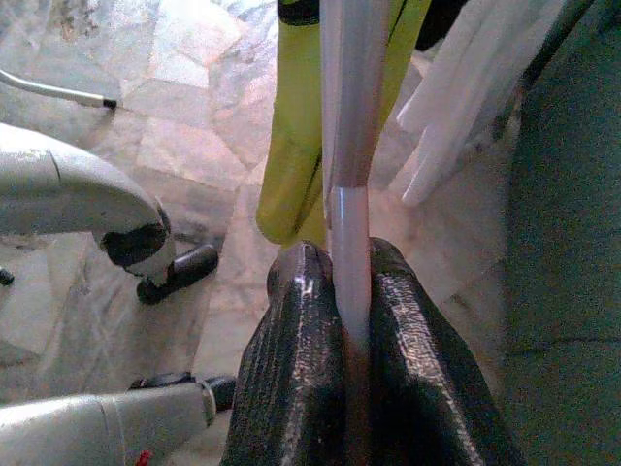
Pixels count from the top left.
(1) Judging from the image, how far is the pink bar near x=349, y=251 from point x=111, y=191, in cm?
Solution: The segment joining the pink bar near x=349, y=251 and point x=111, y=191 has a length of 42.1 centimetres.
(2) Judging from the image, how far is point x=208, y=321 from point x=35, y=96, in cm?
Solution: The segment joining point x=208, y=321 and point x=35, y=96 has a length of 75.3 centimetres.
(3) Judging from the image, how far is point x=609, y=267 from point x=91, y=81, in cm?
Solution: The segment joining point x=609, y=267 and point x=91, y=81 has a length of 119.0 centimetres.
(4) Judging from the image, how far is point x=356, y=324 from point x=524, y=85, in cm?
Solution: The segment joining point x=356, y=324 and point x=524, y=85 has a length of 120.4 centimetres.
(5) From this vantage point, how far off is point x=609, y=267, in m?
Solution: The z-distance from the camera to point x=609, y=267 is 0.524 metres.
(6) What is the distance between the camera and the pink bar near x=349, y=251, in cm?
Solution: Relative to the camera, the pink bar near x=349, y=251 sits at a depth of 6.9 centimetres.
